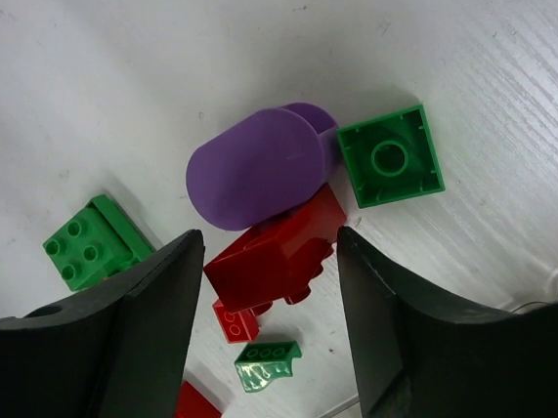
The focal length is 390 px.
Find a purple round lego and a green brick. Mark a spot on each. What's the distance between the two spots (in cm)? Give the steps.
Purple round lego: pixel (265, 166), depth ≈ 14.4 cm
Green brick: pixel (389, 153), depth ≈ 15.2 cm
Offset in the image plane ≈ 4.9 cm
Depth offset = 15.2 - 14.4 = 0.8 cm
Distance = √(offset in the image plane² + depth offset²) = √(4.9² + 0.8²) = 5.0 cm
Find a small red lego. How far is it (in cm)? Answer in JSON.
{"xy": [272, 262], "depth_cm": 12.2}
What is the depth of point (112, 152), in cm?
21.4
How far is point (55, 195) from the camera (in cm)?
24.0
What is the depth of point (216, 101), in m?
0.18
